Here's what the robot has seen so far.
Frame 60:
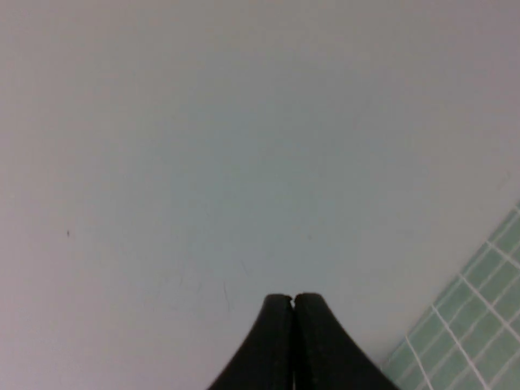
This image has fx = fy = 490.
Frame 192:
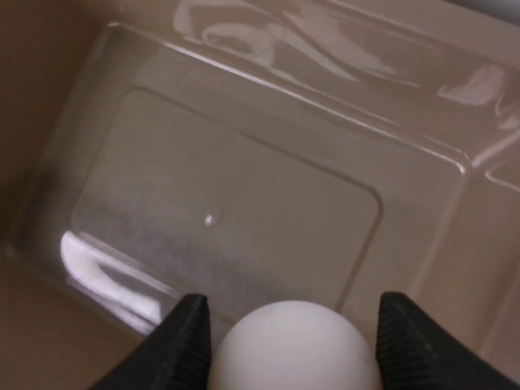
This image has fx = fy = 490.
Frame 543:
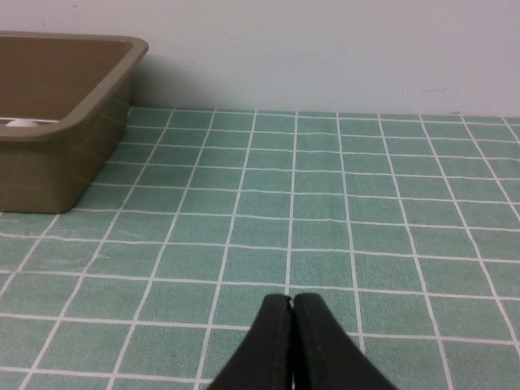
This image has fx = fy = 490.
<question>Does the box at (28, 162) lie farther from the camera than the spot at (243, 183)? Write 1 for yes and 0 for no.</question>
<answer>0</answer>
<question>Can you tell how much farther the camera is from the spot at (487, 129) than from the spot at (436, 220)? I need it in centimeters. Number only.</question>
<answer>14.5</answer>
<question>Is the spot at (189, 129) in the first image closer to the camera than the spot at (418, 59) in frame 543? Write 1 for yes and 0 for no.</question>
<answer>1</answer>
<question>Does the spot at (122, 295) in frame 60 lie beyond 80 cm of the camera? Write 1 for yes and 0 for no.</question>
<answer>0</answer>
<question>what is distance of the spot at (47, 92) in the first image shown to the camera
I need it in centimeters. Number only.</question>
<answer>42.1</answer>
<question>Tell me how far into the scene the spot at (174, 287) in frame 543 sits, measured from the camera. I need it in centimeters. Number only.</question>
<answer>34.6</answer>
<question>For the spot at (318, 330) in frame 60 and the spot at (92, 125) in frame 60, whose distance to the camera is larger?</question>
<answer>spot at (92, 125) in frame 60</answer>
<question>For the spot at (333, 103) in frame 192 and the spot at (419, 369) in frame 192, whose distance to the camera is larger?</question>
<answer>spot at (333, 103) in frame 192</answer>
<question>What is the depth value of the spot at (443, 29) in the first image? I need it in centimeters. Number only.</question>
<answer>43.9</answer>
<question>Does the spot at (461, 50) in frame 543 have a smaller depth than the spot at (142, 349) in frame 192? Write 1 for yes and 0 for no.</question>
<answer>0</answer>
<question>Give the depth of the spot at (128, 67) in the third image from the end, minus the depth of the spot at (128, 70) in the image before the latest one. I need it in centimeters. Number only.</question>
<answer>8.8</answer>
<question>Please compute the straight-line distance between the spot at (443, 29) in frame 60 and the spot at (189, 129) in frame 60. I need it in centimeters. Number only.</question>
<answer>24.4</answer>
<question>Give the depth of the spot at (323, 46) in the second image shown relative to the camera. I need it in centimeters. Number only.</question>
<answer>27.1</answer>
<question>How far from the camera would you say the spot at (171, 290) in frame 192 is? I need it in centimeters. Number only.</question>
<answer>30.5</answer>
